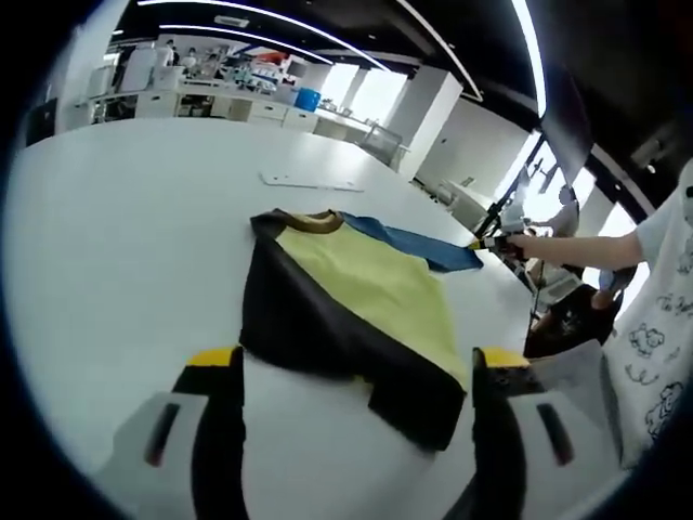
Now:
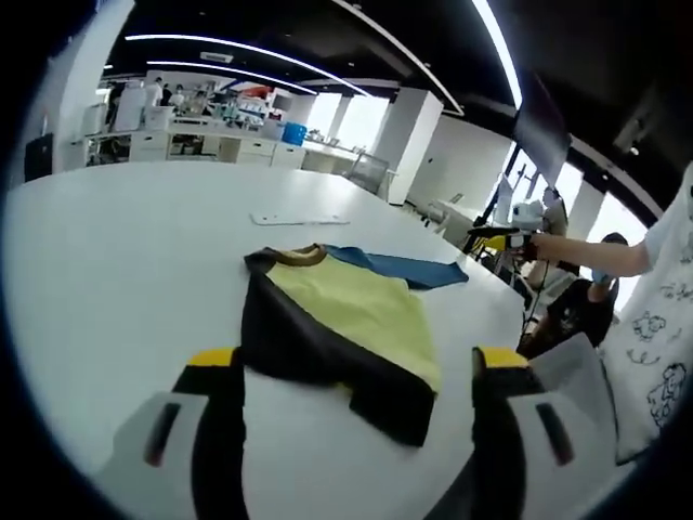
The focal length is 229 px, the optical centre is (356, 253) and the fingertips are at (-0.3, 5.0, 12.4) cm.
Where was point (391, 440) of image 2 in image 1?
[411, 443]
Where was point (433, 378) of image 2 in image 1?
[460, 374]
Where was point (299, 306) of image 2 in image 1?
[312, 279]
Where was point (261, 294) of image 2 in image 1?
[269, 261]
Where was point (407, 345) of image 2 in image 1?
[429, 333]
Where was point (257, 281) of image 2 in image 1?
[264, 246]
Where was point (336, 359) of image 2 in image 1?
[357, 348]
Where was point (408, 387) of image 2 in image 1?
[434, 383]
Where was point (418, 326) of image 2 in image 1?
[440, 312]
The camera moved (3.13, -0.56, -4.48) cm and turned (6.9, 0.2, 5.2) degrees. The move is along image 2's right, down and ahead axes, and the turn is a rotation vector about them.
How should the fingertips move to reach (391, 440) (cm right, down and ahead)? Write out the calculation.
Same point in image 1: (411, 443)
Lens distortion: too large to triangulate
Depth: about 18.1 cm
Right of the camera: about 3.8 cm
Down from the camera: about 20.0 cm
Offset = (right, down, depth) - fingertips = (3.8, 20.0, 18.1) - (-0.3, 5.0, 12.4) = (4.1, 15.0, 5.7) cm
Would closing now pinch that exact spot? no
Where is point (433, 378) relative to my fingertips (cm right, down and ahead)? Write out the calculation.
Same point in image 1: (460, 374)
Lens distortion: too large to triangulate
Depth: about 24.0 cm
Right of the camera: about 9.5 cm
Down from the camera: about 15.5 cm
Offset = (right, down, depth) - fingertips = (9.5, 15.5, 24.0) - (-0.3, 5.0, 12.4) = (9.8, 10.5, 11.6) cm
Would closing now pinch that exact spot? no
